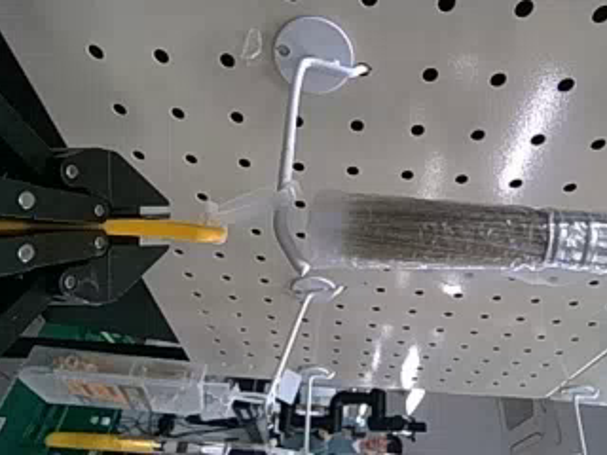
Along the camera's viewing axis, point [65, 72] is 19.4 cm out.
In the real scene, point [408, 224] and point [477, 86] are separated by 9.8 cm, point to point.
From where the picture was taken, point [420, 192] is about 22.2 cm away.
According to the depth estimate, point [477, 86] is 17.1 cm from the camera.
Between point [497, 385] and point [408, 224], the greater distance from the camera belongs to point [497, 385].
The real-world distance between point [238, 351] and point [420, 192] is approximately 28.0 cm.
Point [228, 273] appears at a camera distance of 31.1 cm.
